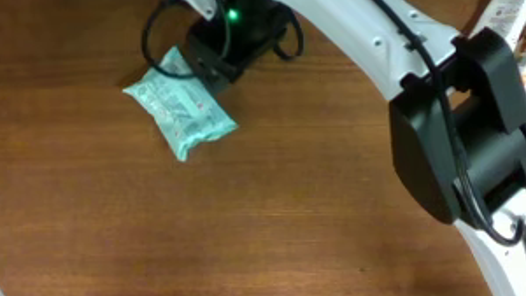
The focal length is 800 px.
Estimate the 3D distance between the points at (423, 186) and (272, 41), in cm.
27.6
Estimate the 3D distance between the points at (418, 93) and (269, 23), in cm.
26.9
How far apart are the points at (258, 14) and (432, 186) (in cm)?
25.7
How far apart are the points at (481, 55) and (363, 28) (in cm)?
8.3
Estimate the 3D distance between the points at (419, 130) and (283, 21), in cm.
32.4
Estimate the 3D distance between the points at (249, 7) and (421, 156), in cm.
25.6
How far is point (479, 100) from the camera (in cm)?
58.5
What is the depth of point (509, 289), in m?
0.623
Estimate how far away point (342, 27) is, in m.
0.586
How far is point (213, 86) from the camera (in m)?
0.853
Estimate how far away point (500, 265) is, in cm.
60.5
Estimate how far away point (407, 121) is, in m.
0.519
